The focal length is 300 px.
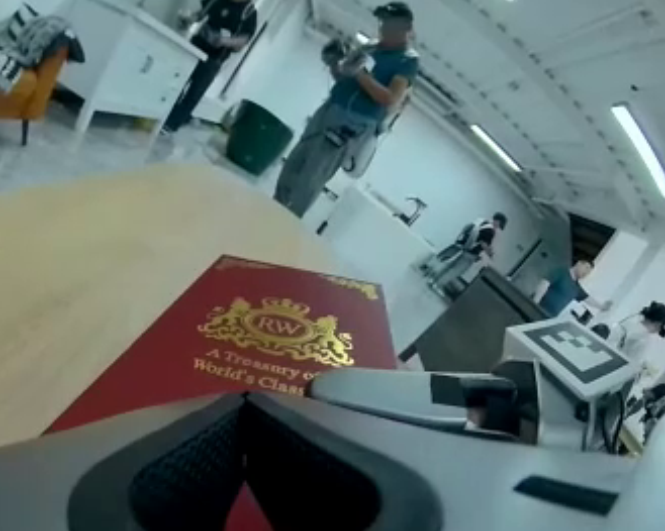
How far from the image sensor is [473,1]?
244.6cm

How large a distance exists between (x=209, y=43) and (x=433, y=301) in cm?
400.1

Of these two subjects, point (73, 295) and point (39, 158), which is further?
point (39, 158)

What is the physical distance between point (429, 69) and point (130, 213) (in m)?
5.02

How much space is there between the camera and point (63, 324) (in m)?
0.18

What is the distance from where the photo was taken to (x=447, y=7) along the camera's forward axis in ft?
8.31

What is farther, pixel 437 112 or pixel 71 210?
pixel 437 112

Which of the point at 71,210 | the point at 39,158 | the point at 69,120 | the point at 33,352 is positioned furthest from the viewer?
the point at 69,120

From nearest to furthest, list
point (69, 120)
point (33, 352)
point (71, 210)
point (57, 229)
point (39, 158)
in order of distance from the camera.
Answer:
point (33, 352)
point (57, 229)
point (71, 210)
point (39, 158)
point (69, 120)

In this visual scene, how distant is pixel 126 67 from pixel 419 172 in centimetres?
463.7

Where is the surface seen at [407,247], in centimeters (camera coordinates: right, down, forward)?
(72.2, -16.9, 299.8)

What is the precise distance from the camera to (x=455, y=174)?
508.7 centimetres

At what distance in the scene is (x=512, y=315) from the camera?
137.3cm

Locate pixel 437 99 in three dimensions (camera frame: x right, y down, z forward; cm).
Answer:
(184.3, -264.7, 468.2)

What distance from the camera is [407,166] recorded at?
5.02 m

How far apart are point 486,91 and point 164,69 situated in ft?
14.27

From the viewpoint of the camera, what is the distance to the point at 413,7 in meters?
3.09

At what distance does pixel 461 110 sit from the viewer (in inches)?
182.58

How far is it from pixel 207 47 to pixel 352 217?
2042mm

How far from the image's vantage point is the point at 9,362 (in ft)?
0.41

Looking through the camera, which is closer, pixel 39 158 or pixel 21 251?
pixel 21 251

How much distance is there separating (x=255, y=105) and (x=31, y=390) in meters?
3.11

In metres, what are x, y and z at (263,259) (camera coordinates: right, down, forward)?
(-0.120, -0.010, 0.528)
